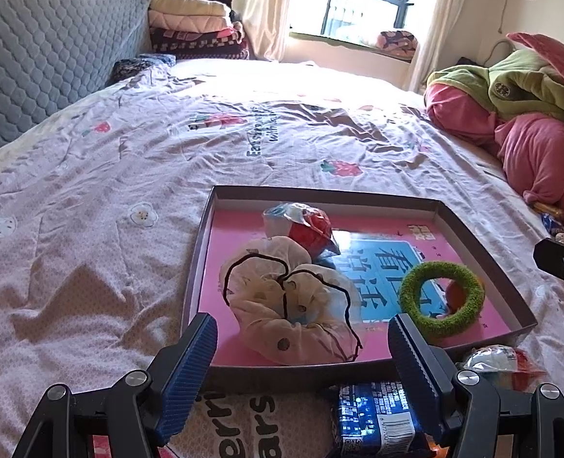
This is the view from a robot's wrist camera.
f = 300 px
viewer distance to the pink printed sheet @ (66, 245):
24.5 centimetres
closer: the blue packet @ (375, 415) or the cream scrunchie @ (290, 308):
The blue packet
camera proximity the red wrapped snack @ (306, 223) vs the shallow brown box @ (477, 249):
The red wrapped snack
